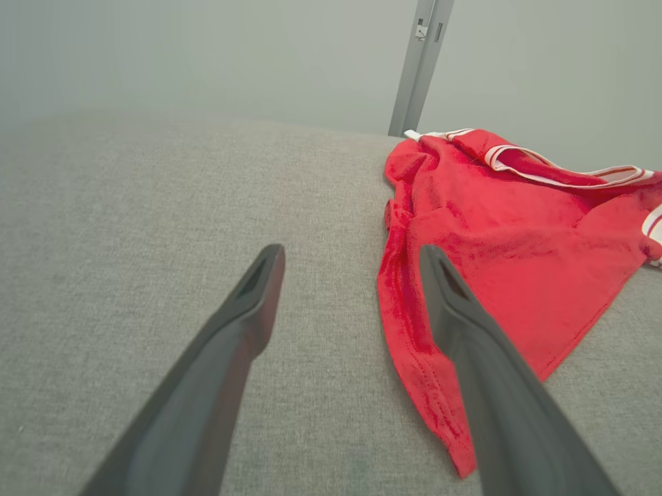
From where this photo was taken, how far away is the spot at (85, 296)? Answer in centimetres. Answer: 20.1 centimetres
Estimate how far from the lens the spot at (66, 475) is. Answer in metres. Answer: 0.143 metres
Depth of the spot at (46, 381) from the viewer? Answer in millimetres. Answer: 166 millimetres
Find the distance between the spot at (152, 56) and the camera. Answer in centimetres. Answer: 66.4 centimetres
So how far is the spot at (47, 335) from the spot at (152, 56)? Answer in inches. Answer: 27.0 inches
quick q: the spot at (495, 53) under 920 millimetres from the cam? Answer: Yes
